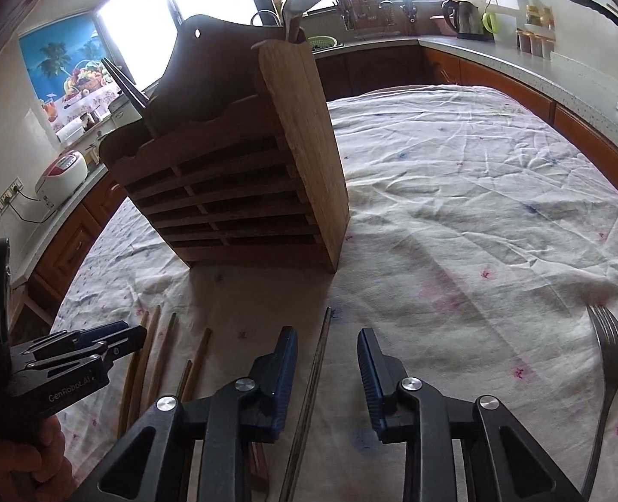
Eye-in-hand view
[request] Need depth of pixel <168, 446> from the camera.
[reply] roughly 4.5 centimeters
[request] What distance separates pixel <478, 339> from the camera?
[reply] roughly 11.1 centimeters
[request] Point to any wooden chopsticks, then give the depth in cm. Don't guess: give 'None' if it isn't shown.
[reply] <164, 349>, 16.8 centimeters
